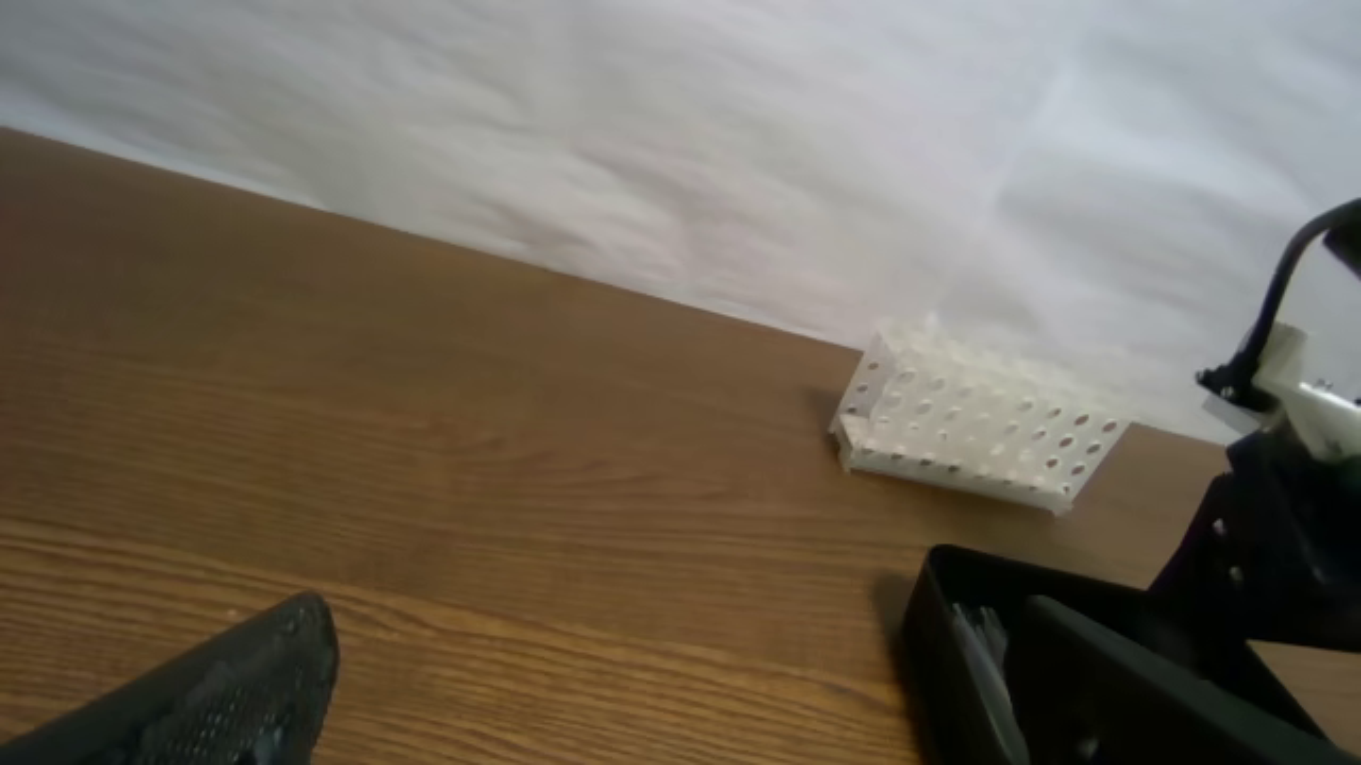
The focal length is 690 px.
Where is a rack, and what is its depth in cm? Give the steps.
Position in the image: (977, 417)
Opposite edges: (846, 389), (1110, 446)
Size in pixels = sqrt((1110 - 846)^2 + (446 - 389)^2) = 270 px
Real size ≈ 19.2 cm
Depth = focal length * real size / size in pixels = 690 * 19.2 / 270 = 49.1 cm
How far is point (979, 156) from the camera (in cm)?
57.5
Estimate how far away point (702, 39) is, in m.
0.530
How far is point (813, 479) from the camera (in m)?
0.460
